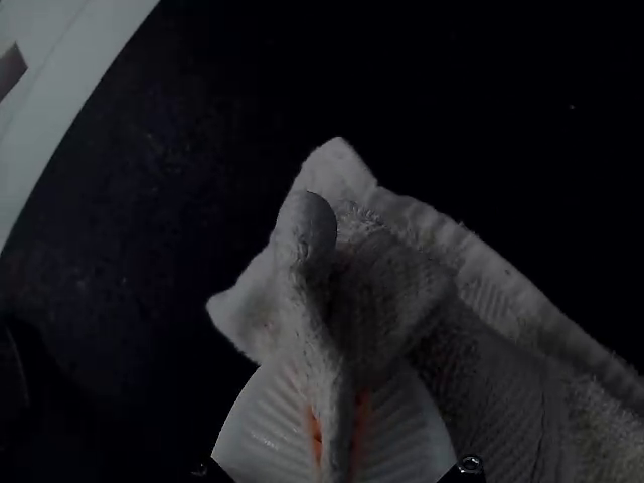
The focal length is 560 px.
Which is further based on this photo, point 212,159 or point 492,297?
point 212,159

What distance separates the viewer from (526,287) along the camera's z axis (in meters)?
0.170

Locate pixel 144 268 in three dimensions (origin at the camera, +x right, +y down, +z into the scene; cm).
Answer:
(-10.2, 0.9, 29.4)

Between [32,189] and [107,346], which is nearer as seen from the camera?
[107,346]

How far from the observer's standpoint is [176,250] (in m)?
0.284

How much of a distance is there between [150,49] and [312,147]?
187 mm

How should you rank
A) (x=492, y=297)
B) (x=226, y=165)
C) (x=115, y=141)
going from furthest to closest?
(x=115, y=141) > (x=226, y=165) > (x=492, y=297)

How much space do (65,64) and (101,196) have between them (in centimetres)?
20.9

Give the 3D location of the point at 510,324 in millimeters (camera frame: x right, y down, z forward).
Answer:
(58, 23, 170)

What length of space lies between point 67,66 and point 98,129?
5.55 inches

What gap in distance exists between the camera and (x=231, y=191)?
0.901 feet

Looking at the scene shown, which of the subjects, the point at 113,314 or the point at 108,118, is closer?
the point at 113,314

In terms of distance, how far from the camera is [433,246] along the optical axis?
0.616 ft

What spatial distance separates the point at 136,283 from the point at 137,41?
199 mm

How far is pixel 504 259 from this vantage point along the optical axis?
0.641 feet

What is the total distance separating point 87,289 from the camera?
318 mm

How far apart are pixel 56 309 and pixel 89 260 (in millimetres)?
46

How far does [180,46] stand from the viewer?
1.112 ft

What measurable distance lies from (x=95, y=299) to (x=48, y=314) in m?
0.059

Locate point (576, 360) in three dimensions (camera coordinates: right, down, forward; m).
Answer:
(0.078, 0.035, 0.158)

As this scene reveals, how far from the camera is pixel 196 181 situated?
0.953 ft

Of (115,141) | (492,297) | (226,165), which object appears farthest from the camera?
(115,141)

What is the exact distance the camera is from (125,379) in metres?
0.280
